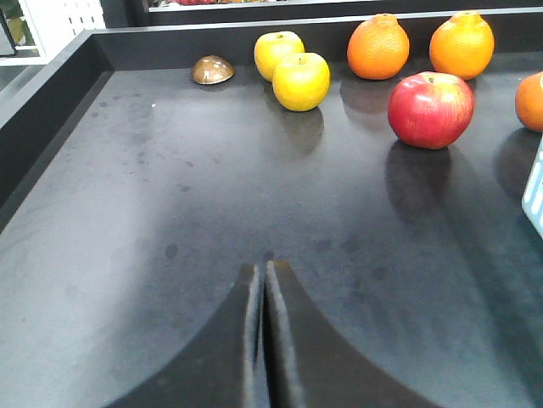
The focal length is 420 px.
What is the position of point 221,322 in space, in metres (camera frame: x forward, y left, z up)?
(0.085, 0.008, -0.027)

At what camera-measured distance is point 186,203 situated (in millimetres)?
464

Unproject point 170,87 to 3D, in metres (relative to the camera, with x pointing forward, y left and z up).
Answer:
(0.710, 0.157, 0.166)

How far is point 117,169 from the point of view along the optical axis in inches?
20.60

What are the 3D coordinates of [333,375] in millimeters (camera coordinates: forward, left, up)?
(65, -11, -29)

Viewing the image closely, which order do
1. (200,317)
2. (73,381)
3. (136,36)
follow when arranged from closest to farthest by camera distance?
(73,381) → (200,317) → (136,36)

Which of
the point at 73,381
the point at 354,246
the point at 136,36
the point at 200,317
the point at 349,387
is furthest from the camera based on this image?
the point at 136,36

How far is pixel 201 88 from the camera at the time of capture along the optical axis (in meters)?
0.703

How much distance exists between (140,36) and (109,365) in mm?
590

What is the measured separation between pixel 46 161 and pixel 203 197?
228mm

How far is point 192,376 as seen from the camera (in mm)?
65

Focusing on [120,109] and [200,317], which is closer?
[200,317]

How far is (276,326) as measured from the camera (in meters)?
0.086

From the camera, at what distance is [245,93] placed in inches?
26.83

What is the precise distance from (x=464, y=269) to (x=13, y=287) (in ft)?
1.316

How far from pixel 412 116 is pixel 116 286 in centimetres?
36.7

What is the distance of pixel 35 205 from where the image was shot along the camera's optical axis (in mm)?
473

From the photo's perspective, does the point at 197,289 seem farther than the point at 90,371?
Yes

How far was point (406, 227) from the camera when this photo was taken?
417 millimetres

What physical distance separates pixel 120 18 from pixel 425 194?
23.93 inches

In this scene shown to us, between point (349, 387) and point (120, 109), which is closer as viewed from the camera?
point (349, 387)

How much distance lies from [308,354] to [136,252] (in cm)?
36.2

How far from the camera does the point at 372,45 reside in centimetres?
64.8
